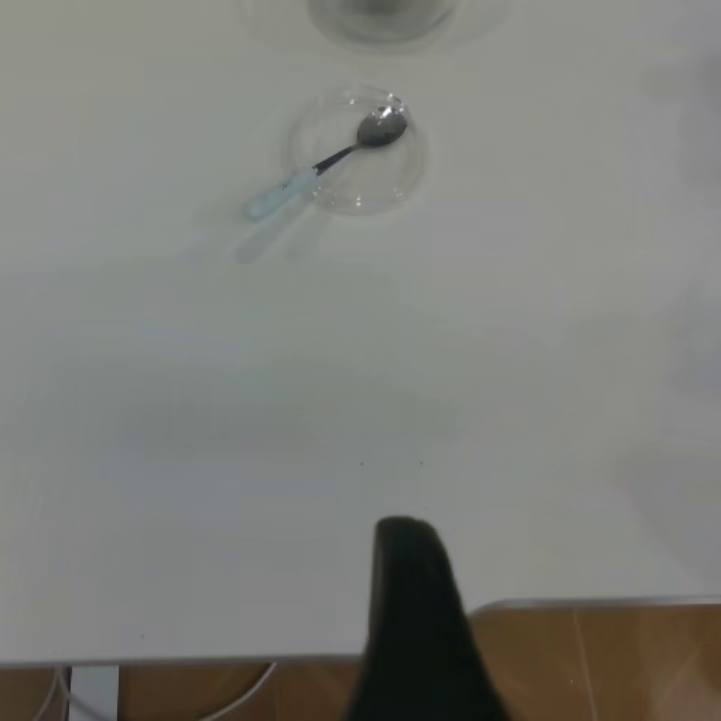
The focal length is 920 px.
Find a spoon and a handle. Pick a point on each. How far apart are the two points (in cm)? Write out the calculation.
Spoon: pixel (385, 123), depth ≈ 57.7 cm
Handle: pixel (302, 181), depth ≈ 56.0 cm
Gap across the image ≈ 6.5 cm
Depth gap = 57.7 - 56.0 = 1.7 cm
Distance = √(gap across the image² + depth gap²) = √(6.5² + 1.7²) = 6.7 cm
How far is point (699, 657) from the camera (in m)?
1.31
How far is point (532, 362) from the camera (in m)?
0.51
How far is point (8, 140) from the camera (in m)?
0.58
